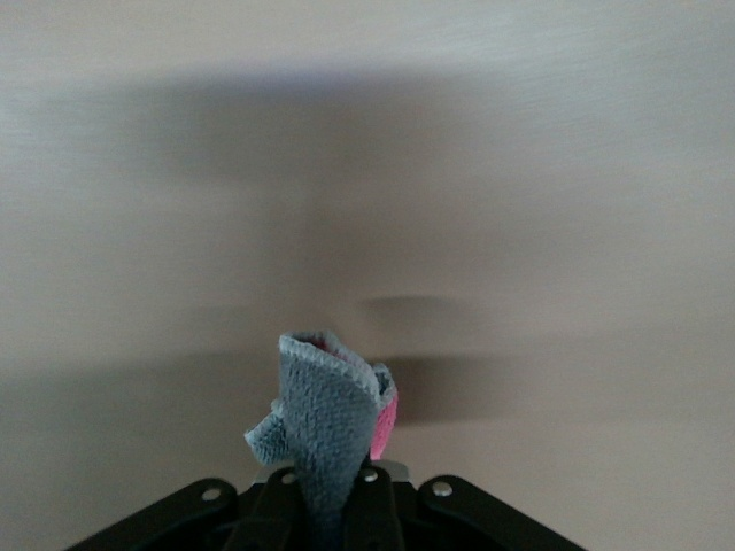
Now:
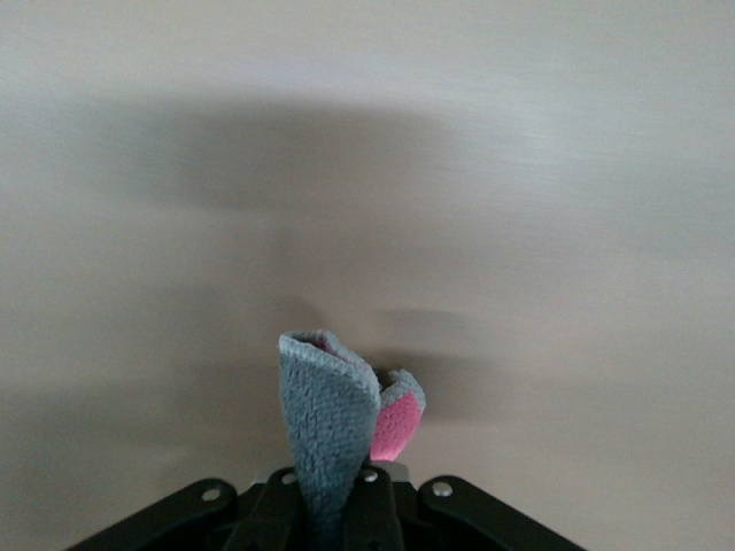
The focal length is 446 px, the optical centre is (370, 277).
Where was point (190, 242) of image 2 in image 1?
[41, 169]
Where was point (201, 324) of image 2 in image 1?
[82, 260]
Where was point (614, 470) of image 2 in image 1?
[581, 356]
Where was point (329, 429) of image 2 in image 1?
moved
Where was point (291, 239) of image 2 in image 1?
[144, 143]
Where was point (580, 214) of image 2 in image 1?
[469, 42]
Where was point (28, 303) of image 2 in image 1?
out of view
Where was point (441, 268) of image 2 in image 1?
[319, 145]
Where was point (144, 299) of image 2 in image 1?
[16, 242]
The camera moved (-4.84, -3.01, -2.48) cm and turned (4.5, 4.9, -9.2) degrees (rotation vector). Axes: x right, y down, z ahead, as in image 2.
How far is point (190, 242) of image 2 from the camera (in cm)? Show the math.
Same point in image 1: (41, 169)
Lens distortion: small
With the camera's turn undone = (41, 169) rotated by (-4.5, -4.9, 9.2) degrees = (7, 143)
Disparity in x = 7 − 190 = -183 px
Pixels from centre = 7 − 370 = -363 px
Depth = (focal length × move right − pixels from centre × move ahead) / disparity = (446 × (-4.84) − (-363) × (-2.48)) / (-183) = (-2158.64 − 900.24) / (-183) = -3058.88 / (-183) = 16.7 cm
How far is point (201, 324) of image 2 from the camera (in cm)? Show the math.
Same point in image 1: (82, 260)
Lens distortion: small
With the camera's turn undone = (82, 260) rotated by (-4.5, -4.9, 9.2) degrees = (30, 243)
Disparity in x = 30 − 201 = -171 px
Pixels from centre = 30 − 370 = -340 px
Depth = (focal length × move right − pixels from centre × move ahead) / disparity = (446 × (-4.84) − (-340) × (-2.48)) / (-171) = (-2158.64 − 843.2) / (-171) = -3001.84 / (-171) = 17.6 cm
